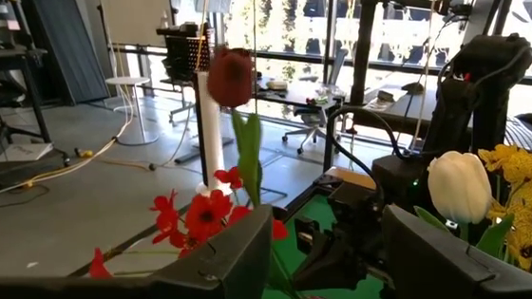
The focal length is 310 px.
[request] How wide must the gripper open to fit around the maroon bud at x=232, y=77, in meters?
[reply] Maybe 0.034 meters.
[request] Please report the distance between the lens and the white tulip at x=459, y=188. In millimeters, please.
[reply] 188 millimeters, roughly.
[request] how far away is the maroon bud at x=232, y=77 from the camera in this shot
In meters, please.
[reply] About 0.226 meters from the camera.
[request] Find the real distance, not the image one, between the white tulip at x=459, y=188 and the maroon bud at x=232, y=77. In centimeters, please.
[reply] Roughly 17.1 centimeters in a straight line.
